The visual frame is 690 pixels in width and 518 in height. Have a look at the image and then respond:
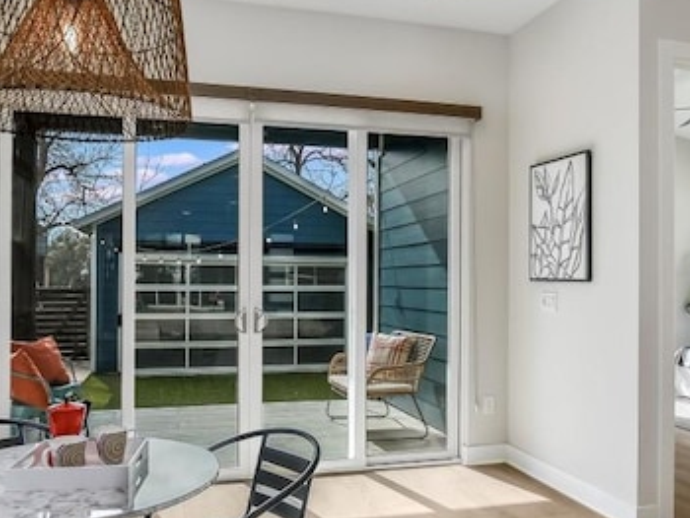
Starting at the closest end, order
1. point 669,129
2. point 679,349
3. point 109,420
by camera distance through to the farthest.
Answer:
1. point 669,129
2. point 109,420
3. point 679,349

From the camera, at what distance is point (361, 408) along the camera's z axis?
178 inches

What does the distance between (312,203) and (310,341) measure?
892mm

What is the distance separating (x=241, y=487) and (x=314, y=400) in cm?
73

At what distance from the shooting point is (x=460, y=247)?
465 centimetres

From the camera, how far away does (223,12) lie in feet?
14.0

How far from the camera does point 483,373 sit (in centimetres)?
462

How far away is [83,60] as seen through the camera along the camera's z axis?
5.67ft

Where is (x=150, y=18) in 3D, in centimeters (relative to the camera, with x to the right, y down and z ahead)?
(-52, -64, 189)

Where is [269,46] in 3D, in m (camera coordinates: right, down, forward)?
(-0.47, -1.31, 4.33)

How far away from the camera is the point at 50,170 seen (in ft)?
13.3

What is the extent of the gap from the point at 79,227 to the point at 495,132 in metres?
2.75

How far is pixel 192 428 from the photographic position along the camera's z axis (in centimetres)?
423

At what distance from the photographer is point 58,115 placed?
7.80ft

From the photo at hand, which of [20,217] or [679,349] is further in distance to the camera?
[679,349]

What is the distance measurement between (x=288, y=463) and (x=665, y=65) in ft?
8.82

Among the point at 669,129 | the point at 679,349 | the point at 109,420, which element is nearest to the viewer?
the point at 669,129

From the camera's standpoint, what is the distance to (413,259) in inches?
186

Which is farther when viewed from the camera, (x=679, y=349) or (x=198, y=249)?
(x=679, y=349)

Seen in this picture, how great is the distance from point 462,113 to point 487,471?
7.74 feet

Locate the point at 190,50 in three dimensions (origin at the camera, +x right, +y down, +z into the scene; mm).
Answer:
(-919, -1240, 4181)

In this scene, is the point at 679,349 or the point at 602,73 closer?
the point at 602,73

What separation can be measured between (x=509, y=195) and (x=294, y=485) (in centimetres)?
316
